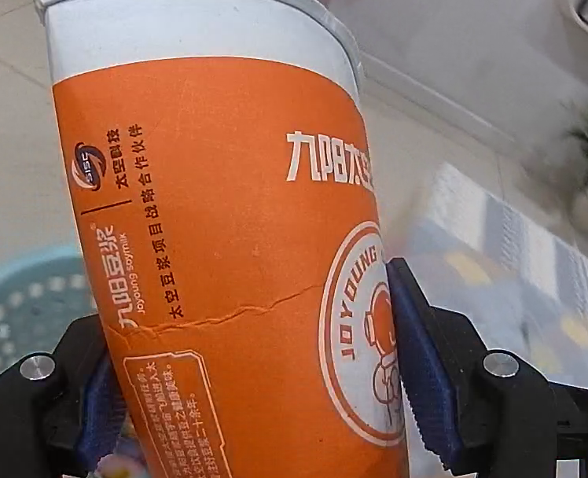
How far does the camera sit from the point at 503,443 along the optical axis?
6.3 centimetres

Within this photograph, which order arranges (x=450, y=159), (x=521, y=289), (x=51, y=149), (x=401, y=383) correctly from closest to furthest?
(x=401, y=383)
(x=521, y=289)
(x=51, y=149)
(x=450, y=159)

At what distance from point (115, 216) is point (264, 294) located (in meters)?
0.03

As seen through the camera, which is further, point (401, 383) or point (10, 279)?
point (10, 279)

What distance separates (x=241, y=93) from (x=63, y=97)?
0.03m

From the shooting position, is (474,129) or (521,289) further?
(474,129)

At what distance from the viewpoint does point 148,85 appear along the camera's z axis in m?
0.07

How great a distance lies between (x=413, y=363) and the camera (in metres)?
0.10

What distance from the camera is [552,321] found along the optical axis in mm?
466

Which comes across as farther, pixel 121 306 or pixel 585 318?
pixel 585 318

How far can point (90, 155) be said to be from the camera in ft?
0.24

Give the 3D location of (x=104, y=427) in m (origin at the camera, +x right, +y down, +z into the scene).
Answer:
(-0.033, 0.035, 0.078)

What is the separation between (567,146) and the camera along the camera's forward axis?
1.61 metres

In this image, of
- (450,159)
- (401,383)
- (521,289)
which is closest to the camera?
(401,383)

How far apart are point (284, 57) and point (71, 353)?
6.9 cm

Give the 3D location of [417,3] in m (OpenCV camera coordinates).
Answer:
(0.428, -0.780, 1.459)

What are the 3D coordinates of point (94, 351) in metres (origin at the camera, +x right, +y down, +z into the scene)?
(-0.037, 0.023, 0.086)

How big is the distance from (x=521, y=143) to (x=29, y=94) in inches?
64.05

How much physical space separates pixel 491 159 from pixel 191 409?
68.46 inches

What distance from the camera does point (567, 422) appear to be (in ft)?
0.23

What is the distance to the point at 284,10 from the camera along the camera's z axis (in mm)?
85

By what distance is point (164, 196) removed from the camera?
73 mm

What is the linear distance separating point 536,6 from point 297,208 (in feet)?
5.50
